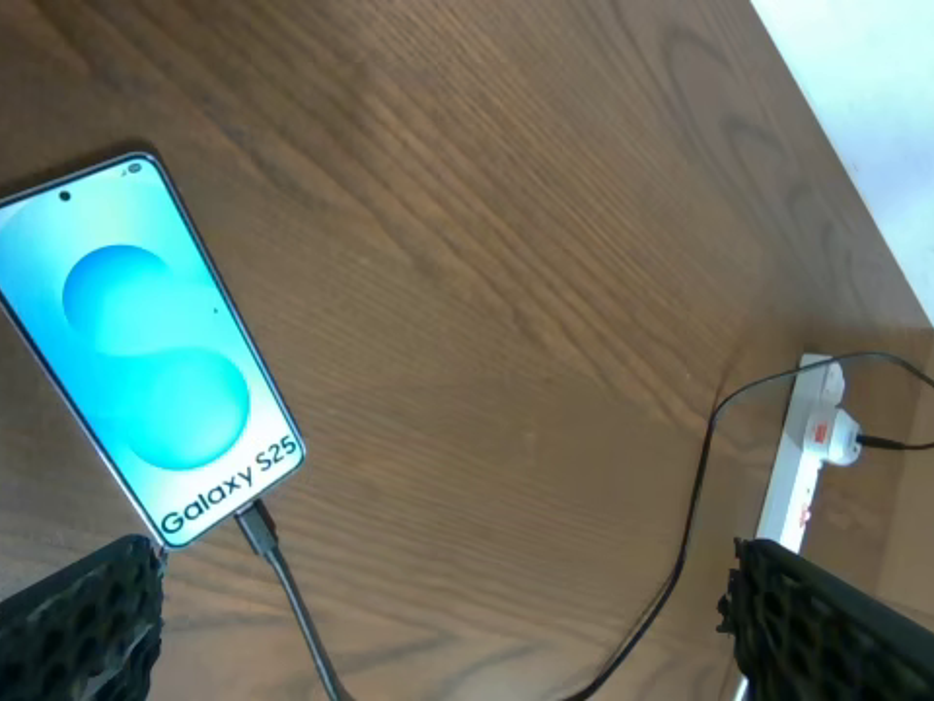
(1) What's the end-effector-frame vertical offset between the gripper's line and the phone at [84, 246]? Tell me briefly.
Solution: Estimate: 0.8 centimeters up.
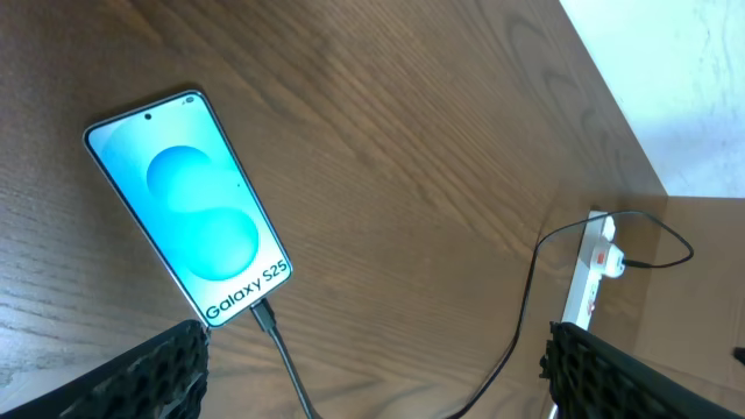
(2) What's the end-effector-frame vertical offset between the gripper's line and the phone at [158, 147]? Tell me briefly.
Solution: Estimate: 0.8 centimeters up.
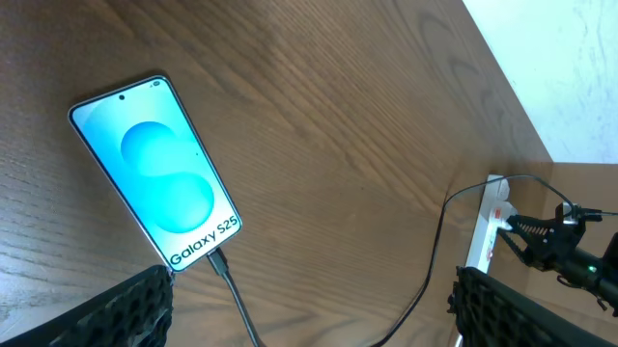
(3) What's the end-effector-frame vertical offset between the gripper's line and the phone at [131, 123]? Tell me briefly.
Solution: Estimate: 0.6 centimeters up.
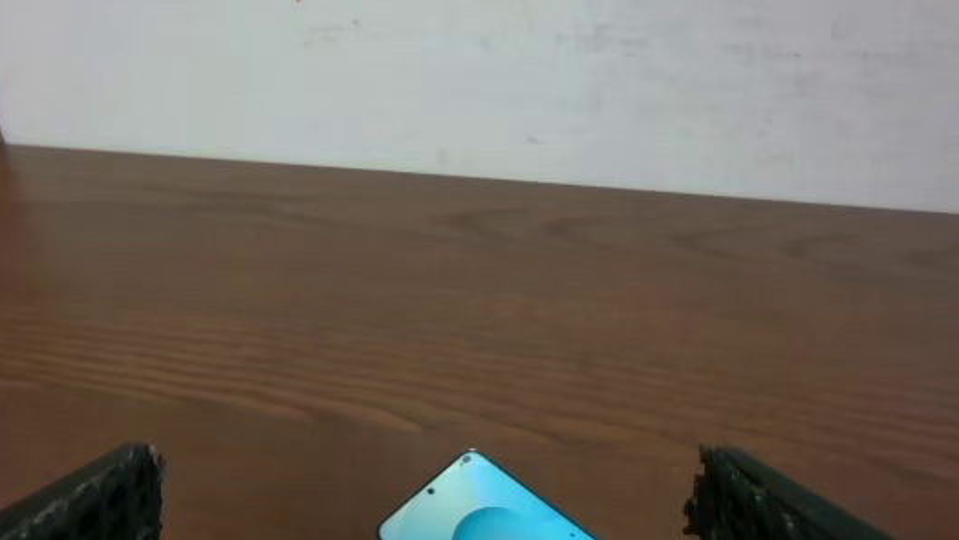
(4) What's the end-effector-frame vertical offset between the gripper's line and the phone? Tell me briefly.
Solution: Estimate: 14.6 centimeters down.
